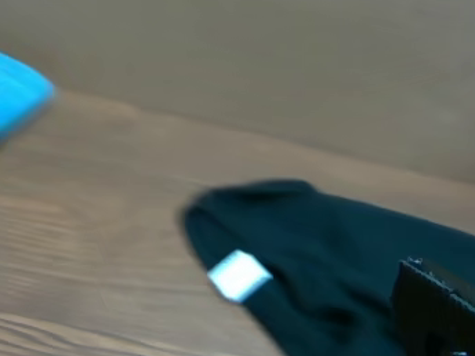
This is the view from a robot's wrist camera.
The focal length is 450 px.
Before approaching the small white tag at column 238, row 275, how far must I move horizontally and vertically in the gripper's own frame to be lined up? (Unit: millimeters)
Right: 43 millimeters / down: 216 millimeters.

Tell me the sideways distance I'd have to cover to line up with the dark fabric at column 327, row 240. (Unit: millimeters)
Right: 134 millimeters.

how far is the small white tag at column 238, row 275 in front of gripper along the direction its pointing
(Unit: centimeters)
Approximately 21.0 centimeters.

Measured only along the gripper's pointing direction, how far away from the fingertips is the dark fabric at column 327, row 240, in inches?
Approximately 10.2 inches.

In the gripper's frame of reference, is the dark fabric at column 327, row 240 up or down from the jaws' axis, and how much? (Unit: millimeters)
Down: 222 millimeters.

